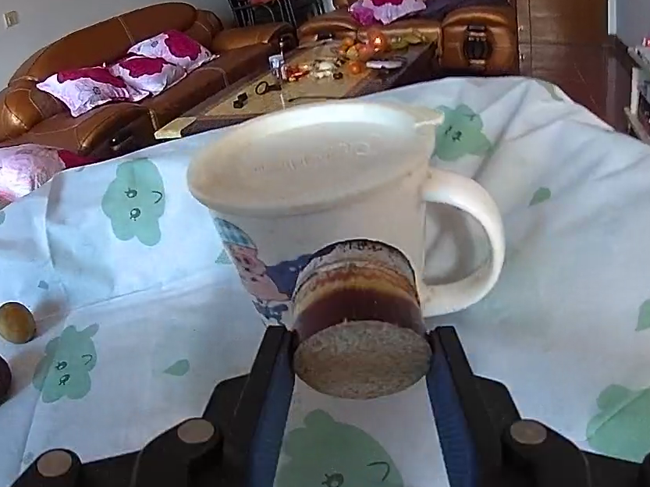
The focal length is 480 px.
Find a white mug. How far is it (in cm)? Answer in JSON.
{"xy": [283, 195], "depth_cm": 16.3}
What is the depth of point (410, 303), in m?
0.115
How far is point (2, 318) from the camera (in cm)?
24.0
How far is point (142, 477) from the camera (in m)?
0.061
